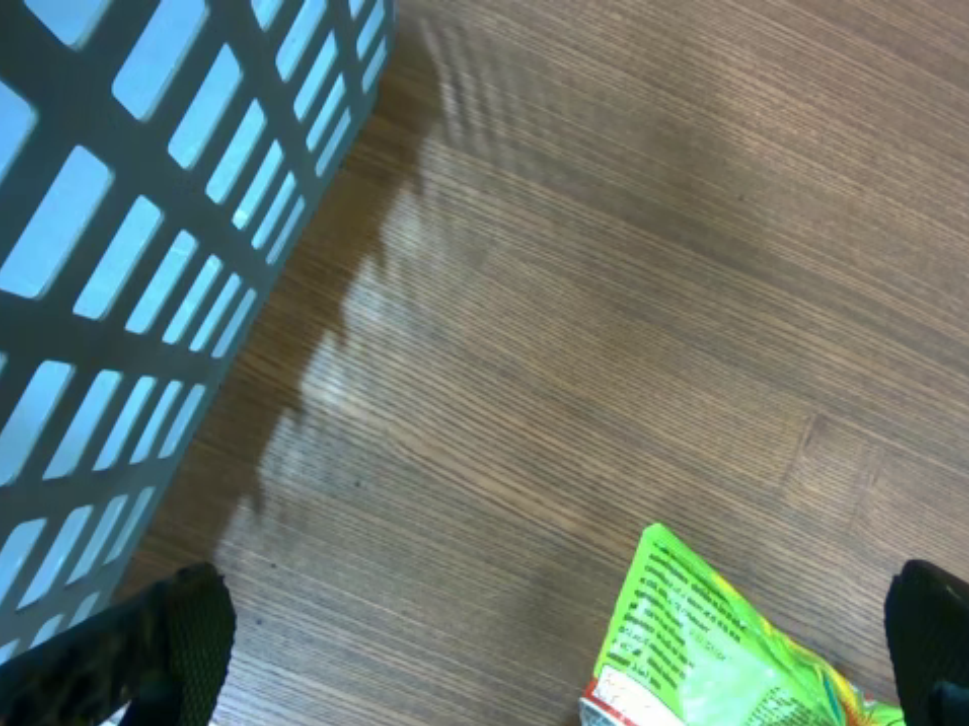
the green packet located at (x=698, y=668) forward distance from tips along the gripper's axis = 10.3 cm
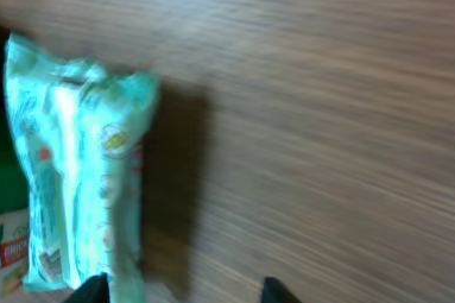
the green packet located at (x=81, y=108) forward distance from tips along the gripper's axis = 6.6 cm
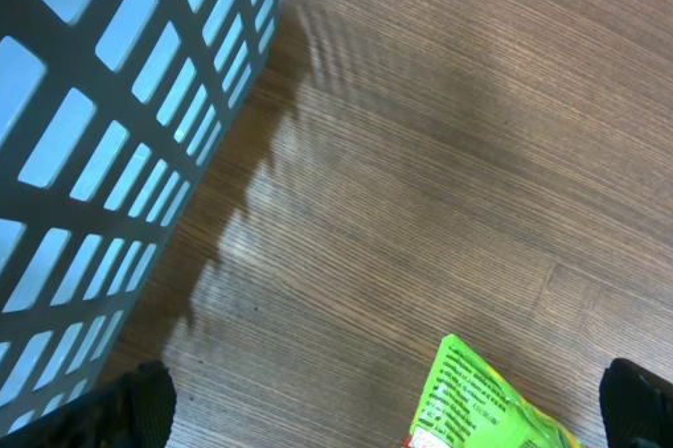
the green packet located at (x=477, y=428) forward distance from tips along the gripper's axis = 10.4 cm
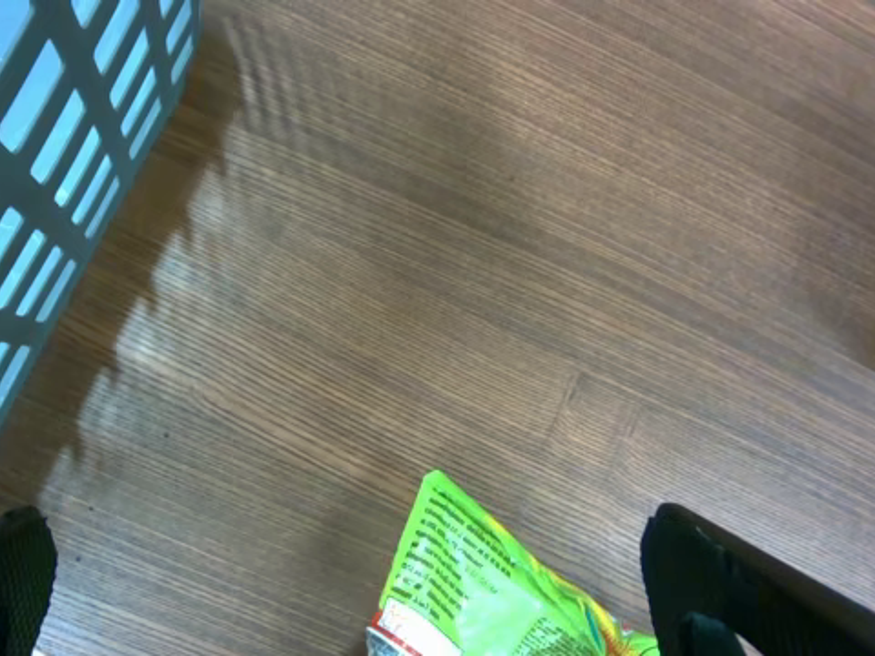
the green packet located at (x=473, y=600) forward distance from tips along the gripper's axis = 10.3 cm
